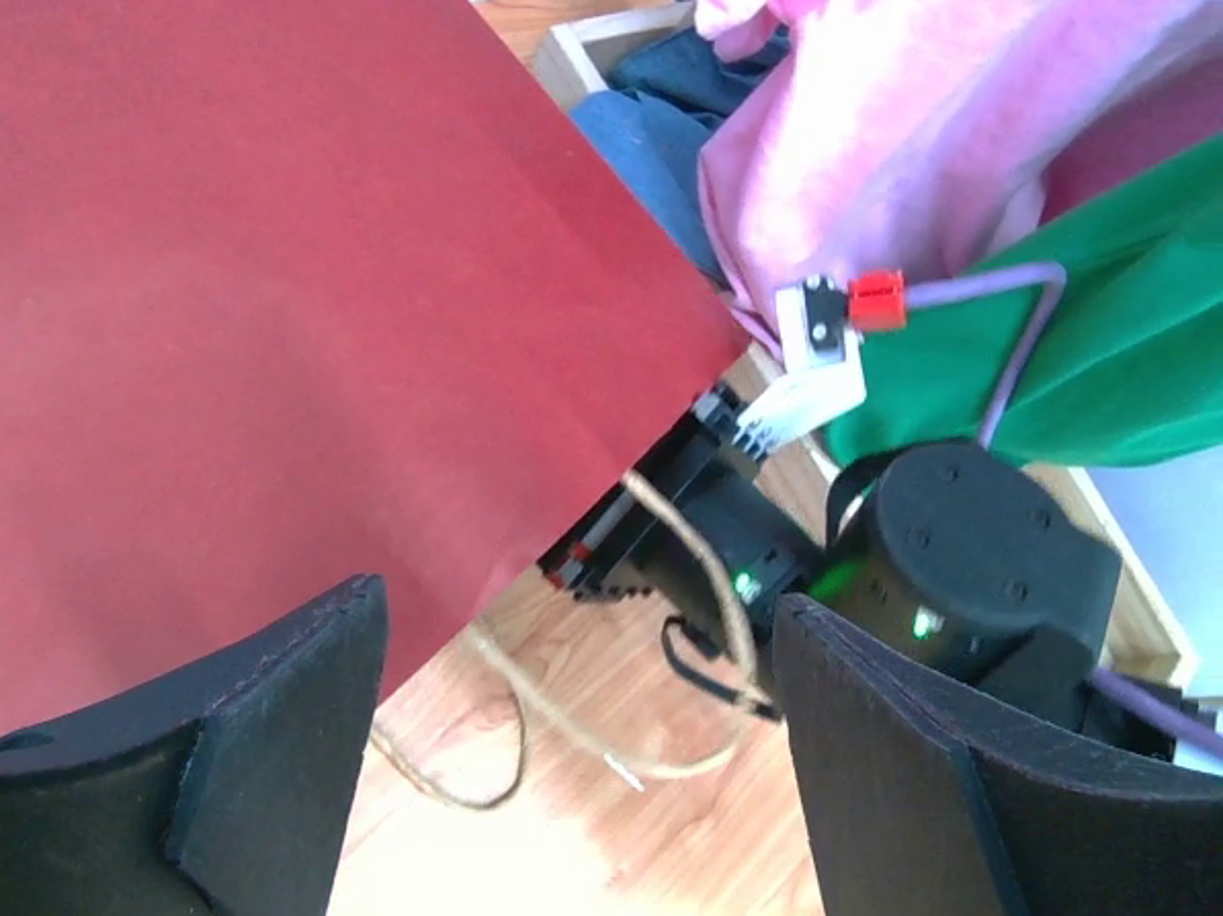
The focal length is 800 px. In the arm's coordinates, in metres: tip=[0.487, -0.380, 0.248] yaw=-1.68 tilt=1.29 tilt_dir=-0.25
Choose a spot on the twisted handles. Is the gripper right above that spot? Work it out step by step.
Twisted handles: pixel (713, 564)
Going straight down, the gripper lands at: (427, 673)
Gap right in the image ≈ 0.096 m
Gap up in the image ≈ 0.046 m
Image right, in the arm's axes = (cos(yaw), sin(yaw)) = (cos(-1.68), sin(-1.68)) = (-0.109, -0.994)
Image up, in the arm's axes = (-sin(yaw), cos(yaw)) = (0.994, -0.109)
Move = gap right × image right + gap up × image up = 0.096 × (-0.109, -0.994) + 0.046 × (0.994, -0.109) = (0.035, -0.100) m
Goal = tip + move = (0.487, -0.380) + (0.035, -0.100) = (0.522, -0.480) m
Length of the move = √(0.035² + (-0.100)²) = 0.106 m
Lined up (within 0.02 m)? 0.106 ≥ 0.02, so no
